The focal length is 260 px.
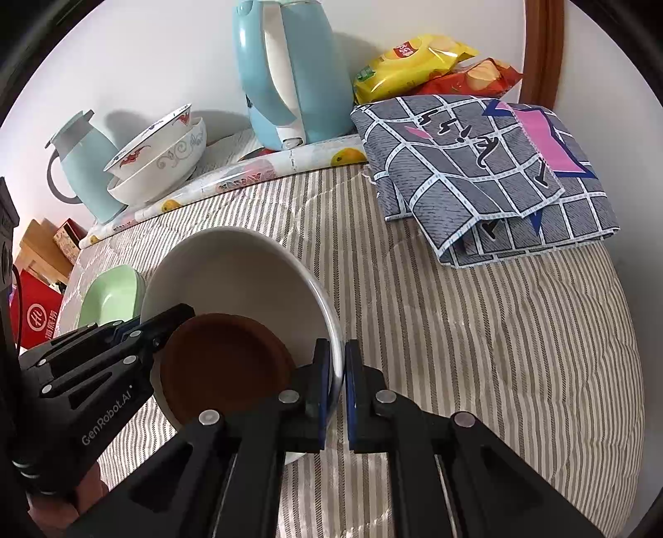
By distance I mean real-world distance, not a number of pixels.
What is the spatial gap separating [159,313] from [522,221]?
0.974 feet

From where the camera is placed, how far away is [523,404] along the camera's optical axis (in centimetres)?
13.0

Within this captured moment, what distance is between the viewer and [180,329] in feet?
0.368

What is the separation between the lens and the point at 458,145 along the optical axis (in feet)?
0.640

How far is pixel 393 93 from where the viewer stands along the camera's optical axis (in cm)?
26.4

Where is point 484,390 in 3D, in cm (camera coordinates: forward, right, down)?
(14.3, 10.2, 7.5)

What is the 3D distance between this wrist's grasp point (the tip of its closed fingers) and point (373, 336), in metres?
0.054

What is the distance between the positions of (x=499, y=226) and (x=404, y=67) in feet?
0.785

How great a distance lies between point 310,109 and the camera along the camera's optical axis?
24.4 cm

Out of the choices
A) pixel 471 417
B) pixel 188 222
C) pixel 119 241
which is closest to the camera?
pixel 471 417

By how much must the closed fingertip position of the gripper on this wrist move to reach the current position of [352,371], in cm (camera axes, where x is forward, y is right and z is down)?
(-4.1, 0.4, -0.4)

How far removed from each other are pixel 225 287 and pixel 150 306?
0.170ft

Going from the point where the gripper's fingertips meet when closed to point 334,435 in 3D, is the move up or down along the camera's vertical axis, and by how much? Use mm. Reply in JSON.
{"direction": "down", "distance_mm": 66}

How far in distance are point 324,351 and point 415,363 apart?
0.093 metres

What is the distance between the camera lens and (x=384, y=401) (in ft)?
0.242

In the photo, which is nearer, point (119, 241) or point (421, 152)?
point (421, 152)

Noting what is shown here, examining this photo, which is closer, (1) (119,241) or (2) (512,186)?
(2) (512,186)

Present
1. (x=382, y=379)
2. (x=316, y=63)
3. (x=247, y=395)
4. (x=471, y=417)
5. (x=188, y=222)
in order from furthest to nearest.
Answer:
1. (x=188, y=222)
2. (x=316, y=63)
3. (x=247, y=395)
4. (x=382, y=379)
5. (x=471, y=417)

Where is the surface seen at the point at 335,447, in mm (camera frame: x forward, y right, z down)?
(144, -1, 110)

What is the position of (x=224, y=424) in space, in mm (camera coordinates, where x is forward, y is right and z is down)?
(62, -34, 43)

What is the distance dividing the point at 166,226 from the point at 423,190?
32.7 cm

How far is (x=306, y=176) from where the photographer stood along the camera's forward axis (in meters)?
0.275

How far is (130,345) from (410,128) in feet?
0.872

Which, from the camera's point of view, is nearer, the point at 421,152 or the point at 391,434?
the point at 391,434

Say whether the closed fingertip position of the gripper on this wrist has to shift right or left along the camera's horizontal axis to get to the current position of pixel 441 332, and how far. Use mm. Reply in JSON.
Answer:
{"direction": "right", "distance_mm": 74}

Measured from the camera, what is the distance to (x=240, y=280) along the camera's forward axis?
5.57 inches

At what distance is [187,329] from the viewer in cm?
11.2
